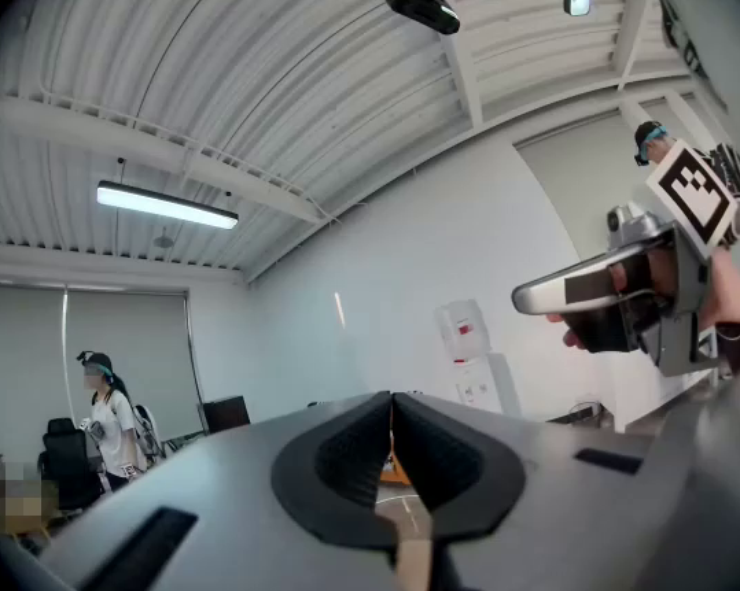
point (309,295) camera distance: 277 cm
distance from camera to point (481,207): 165 cm
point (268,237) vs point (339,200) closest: Point (339,200)
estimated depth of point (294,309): 294 cm
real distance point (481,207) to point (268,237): 273 cm
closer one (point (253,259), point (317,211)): Point (317,211)
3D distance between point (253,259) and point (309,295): 135 cm
